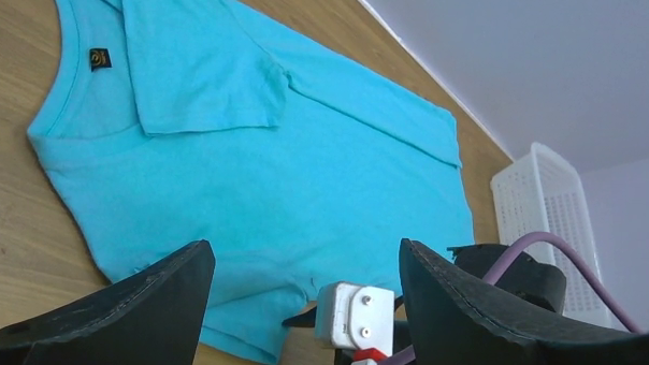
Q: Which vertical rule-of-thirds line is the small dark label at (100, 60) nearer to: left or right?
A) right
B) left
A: B
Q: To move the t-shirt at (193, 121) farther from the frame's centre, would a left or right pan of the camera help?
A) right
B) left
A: A
